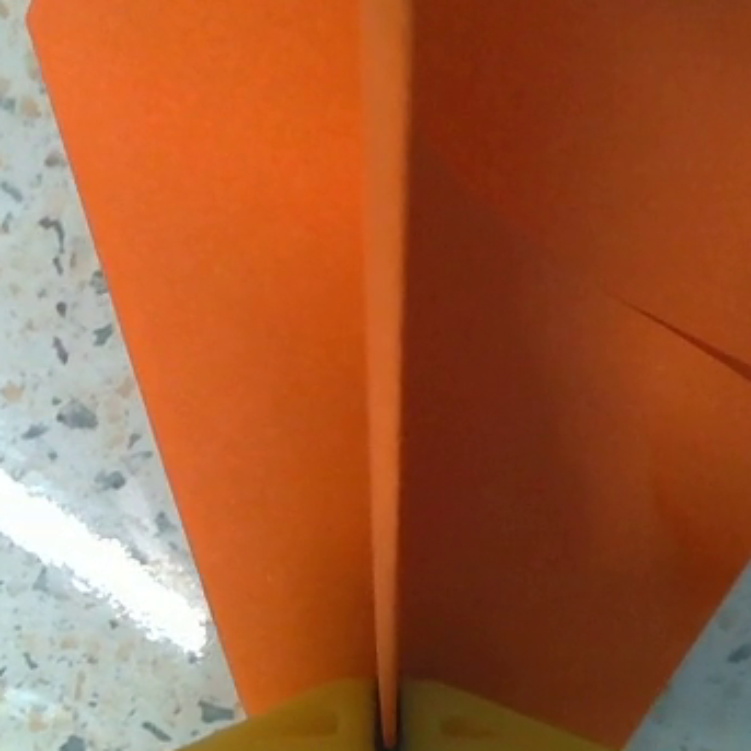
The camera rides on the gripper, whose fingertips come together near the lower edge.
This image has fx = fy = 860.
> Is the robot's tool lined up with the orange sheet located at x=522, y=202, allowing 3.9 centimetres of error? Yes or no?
No
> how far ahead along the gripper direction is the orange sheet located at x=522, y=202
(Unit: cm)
2.2 centimetres
